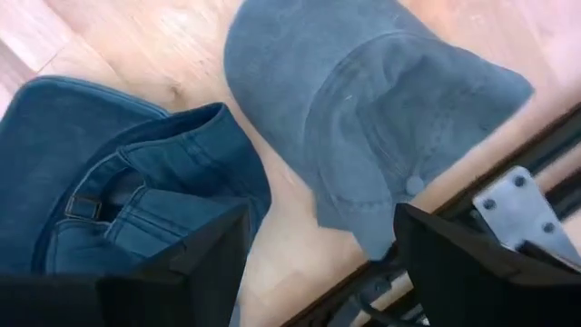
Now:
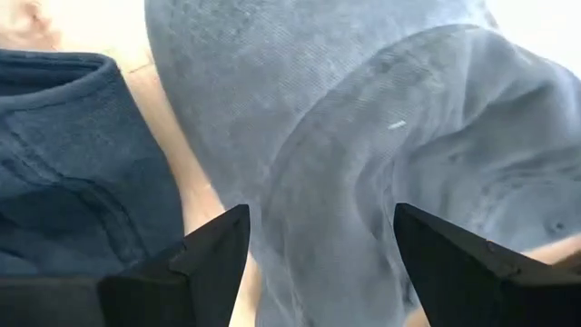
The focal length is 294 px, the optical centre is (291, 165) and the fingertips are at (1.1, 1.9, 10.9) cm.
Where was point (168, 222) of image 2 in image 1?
[256, 176]
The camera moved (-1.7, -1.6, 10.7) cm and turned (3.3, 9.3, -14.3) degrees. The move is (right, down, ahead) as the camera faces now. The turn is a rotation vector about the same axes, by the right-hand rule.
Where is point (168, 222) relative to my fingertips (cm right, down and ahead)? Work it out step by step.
Same point in image 1: (256, 176)
Lens distortion: small
With the camera's turn undone = (256, 176) rotated by (-3.3, -9.3, 14.3) degrees = (203, 178)
Parallax in y = 178 - 222 = -44 px
Pixels from centre = 178 - 165 = 13 px
Depth = (focal length · move down - pixels from centre · move ahead) / parallax = (294 · (-1.6) - 13 · 10.7) / (-44) = (-470.4 - 139.1) / (-44) = -609.5 / (-44) = 13.9 cm
Right of the camera = (x - centre x) · depth / focal length = (168 - 291) · 13.9 / 294 = -5.8 cm
Down from the camera = (y - centre y) · depth / focal length = (222 - 165) · 13.9 / 294 = 2.7 cm
From the fingertips = (right, down, depth) - fingertips = (-5.8, 2.7, 13.9) - (1.1, 1.9, 10.9) = (-6.9, 0.8, 3.0) cm
If I closed now, would that point be between the fingertips? no
